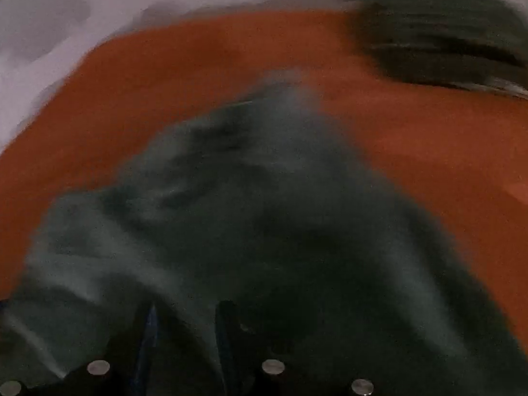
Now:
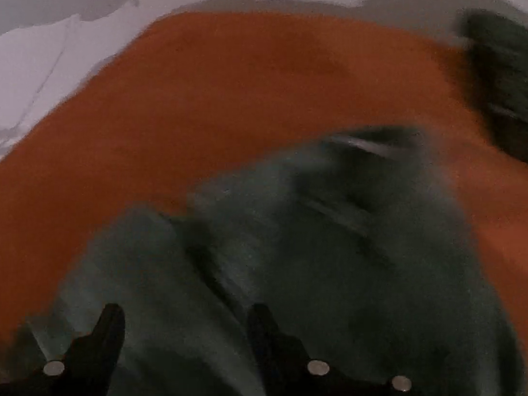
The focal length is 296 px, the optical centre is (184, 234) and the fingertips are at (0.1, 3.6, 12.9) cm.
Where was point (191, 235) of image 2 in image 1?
[116, 201]
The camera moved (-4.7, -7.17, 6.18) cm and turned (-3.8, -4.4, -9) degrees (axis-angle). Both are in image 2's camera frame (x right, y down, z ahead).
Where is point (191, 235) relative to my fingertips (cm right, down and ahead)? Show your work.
In image 1: (116, 201)
Lens distortion: small
Corrected for the turn = (116, 201) rotated by (3.8, 4.4, 9) degrees = (146, 173)
Shift in y = 173 - 235 = -62 px
Pixels from centre = 173 - 234 = -61 px
Depth = (focal length * move down - pixels from centre * move ahead) / shift = (296 * (-7.17) - (-61) * 6.18) / (-62) = (-2122.32 - (-376.98)) / (-62) = -1745.34 / (-62) = 28.2 cm
Right of the camera = (x - centre x) * depth / focal length = (191 - 184) * 28.2 / 296 = 0.7 cm
Down from the camera = (y - centre y) * depth / focal length = (235 - 234) * 28.2 / 296 = 0.1 cm
Offset = (right, down, depth) - fingertips = (0.7, 0.1, 28.2) - (0.1, 3.6, 12.9) = (0.6, -3.5, 15.3) cm
Between the fingers? no
